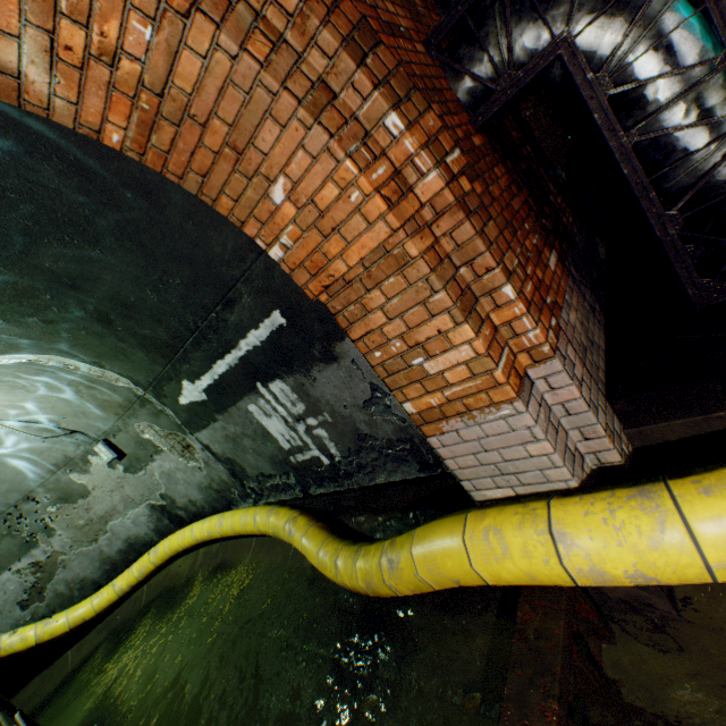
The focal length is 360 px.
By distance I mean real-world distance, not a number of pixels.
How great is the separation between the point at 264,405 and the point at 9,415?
16.4ft

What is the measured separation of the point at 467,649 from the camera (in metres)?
2.54

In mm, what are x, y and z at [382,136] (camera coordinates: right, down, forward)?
(90, -1023, 1641)

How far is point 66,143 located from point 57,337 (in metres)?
3.01

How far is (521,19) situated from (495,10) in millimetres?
199

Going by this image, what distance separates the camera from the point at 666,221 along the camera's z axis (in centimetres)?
247

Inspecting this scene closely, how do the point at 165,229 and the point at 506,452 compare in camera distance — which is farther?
the point at 165,229

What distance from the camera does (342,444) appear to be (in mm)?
3969

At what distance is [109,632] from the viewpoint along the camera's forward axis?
22.8 ft

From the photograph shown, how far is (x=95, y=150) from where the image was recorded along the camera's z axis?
2.28m

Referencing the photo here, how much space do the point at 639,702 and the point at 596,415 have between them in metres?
1.41

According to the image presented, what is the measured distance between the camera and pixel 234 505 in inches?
259

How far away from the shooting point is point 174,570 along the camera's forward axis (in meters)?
7.22

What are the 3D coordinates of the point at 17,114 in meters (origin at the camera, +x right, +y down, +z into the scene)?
(-1.92, -1.38, 2.02)

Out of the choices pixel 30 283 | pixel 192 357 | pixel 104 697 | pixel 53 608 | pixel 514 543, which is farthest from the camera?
pixel 53 608

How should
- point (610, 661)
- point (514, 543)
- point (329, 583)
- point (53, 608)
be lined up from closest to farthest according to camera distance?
point (514, 543) < point (610, 661) < point (329, 583) < point (53, 608)

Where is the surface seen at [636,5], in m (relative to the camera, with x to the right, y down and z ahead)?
(1.61, -2.11, 2.14)

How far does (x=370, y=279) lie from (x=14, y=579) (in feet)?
31.7

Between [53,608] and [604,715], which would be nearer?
[604,715]

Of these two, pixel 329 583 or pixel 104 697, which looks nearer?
pixel 329 583

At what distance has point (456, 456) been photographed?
2.22m

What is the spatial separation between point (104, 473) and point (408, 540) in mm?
7210

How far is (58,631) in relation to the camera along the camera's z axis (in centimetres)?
675
